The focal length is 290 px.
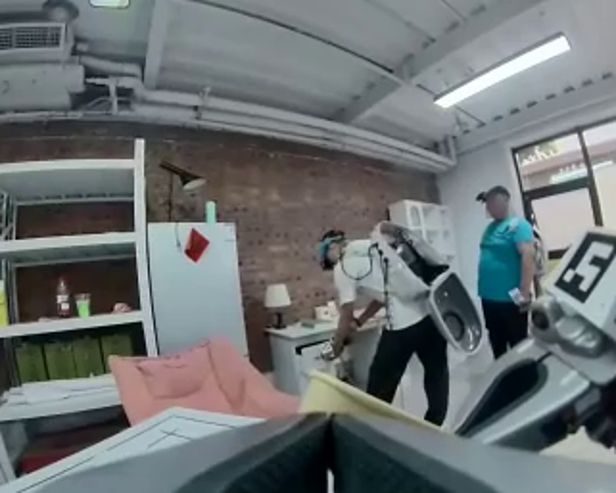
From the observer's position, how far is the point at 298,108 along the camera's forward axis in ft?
10.038

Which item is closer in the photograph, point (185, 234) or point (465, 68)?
point (185, 234)

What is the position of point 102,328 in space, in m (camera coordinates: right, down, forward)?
(-1.353, 0.518, 1.637)

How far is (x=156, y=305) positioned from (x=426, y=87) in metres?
3.186

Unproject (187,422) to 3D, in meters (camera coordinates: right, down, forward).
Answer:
(-0.310, 0.439, 0.625)

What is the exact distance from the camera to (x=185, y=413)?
2.240 feet

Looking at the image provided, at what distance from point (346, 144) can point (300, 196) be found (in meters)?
0.813

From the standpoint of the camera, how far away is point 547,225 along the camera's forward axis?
3300 millimetres

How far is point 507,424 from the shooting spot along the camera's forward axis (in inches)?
5.72

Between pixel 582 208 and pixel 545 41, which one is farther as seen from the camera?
pixel 582 208

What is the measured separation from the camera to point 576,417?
0.128 m

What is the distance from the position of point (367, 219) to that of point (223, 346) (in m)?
2.465

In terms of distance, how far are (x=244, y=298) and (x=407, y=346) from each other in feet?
5.051

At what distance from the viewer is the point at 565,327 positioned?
15.5cm

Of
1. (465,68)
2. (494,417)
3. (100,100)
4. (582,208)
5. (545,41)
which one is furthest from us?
(582,208)

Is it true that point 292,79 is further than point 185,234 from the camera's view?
Yes

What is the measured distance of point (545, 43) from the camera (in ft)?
5.090

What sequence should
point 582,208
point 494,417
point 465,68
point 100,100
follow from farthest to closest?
point 582,208 → point 465,68 → point 100,100 → point 494,417

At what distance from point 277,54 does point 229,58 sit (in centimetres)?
39.8

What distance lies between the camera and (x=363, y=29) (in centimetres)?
200.6

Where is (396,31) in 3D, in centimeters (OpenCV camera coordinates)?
(69.0, -175.6, 202.0)

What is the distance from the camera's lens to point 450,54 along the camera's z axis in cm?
200.5

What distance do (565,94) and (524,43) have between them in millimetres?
1345
